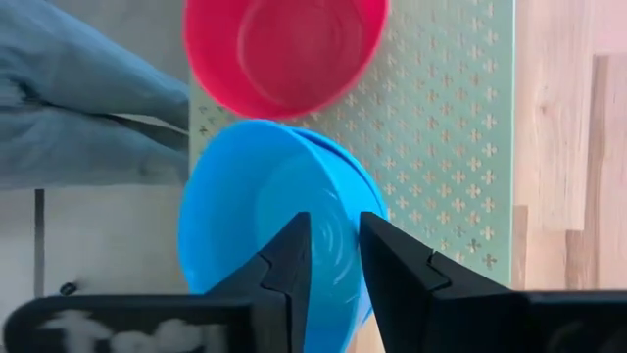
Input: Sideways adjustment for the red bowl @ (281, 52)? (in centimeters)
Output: 3.2 centimeters to the left
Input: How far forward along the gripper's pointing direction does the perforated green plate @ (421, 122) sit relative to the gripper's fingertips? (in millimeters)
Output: ~96 millimeters
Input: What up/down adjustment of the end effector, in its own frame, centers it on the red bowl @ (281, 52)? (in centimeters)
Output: 5.7 centimeters up
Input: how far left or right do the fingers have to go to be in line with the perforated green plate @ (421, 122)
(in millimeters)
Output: 55 millimeters to the right
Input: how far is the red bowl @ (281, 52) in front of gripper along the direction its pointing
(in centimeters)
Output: ~13.5 centimeters
